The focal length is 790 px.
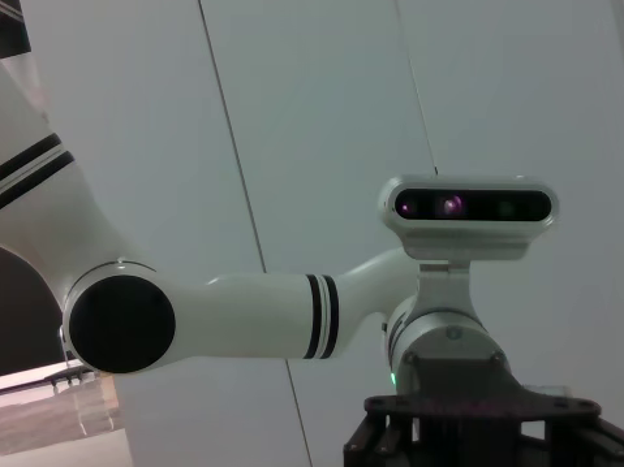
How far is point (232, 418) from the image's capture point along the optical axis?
141.2cm

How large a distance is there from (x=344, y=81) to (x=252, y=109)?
0.17 metres

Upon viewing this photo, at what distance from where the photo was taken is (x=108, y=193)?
4.651 ft

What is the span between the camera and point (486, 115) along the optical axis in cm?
125.3

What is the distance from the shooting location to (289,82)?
1.33 m

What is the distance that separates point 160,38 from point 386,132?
428 mm

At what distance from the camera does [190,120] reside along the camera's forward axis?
1.38 metres

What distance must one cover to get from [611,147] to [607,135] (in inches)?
0.76

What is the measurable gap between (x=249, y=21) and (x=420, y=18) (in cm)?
29.1

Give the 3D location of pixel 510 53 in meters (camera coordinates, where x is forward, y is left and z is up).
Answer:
(1.237, -0.314, 0.285)

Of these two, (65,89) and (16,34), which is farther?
(16,34)

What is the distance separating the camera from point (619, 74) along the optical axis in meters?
1.20

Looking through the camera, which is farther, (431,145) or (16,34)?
(16,34)

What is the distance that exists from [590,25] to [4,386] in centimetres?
432.4

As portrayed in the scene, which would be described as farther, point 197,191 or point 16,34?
point 16,34

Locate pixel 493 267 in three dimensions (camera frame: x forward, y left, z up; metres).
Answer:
(1.268, -0.294, -0.055)

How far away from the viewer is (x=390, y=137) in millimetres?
1297

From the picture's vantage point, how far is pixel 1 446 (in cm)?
418.7

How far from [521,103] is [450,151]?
0.14 meters

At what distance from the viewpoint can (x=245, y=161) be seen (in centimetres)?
136.1

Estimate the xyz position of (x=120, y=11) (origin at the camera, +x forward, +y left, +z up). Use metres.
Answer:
(1.395, 0.332, 0.388)
